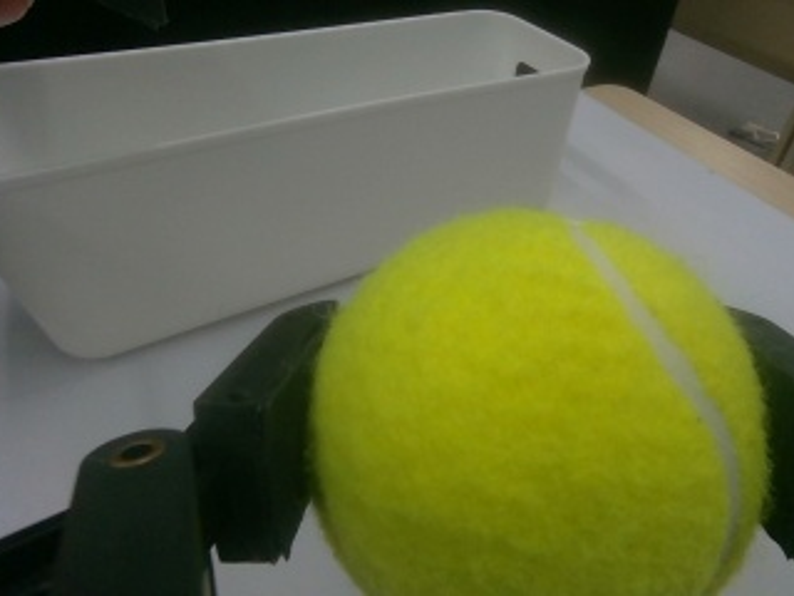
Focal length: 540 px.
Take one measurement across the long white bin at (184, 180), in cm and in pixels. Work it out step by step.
Real size ≈ 13.0 cm
Opposite edges: (254, 38), (284, 297)
Size in the image = √((284 - 254)² + (297 - 38)²) = 261 px
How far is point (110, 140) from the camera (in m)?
0.253
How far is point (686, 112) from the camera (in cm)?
215.0
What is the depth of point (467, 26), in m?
0.321
